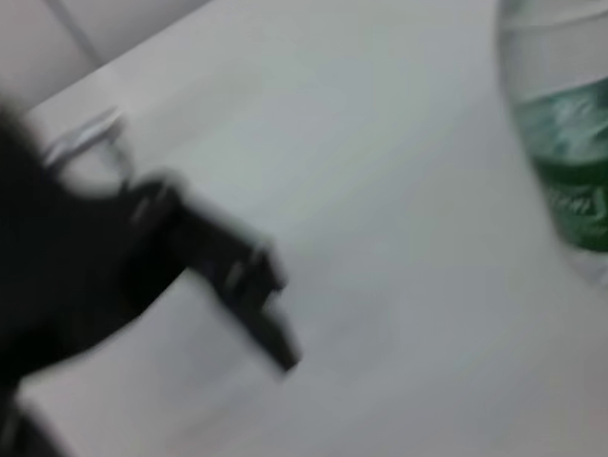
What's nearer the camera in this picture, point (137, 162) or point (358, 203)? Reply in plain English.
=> Point (358, 203), it seems.
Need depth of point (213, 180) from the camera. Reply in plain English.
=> Roughly 57.5 centimeters from the viewpoint.
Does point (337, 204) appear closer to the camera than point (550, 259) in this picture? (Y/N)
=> N
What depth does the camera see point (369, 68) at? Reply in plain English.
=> It's about 59.2 centimeters away.
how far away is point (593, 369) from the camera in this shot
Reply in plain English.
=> 36.3 centimeters, roughly.
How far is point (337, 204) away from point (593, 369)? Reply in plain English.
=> I'd say 18.7 centimeters.
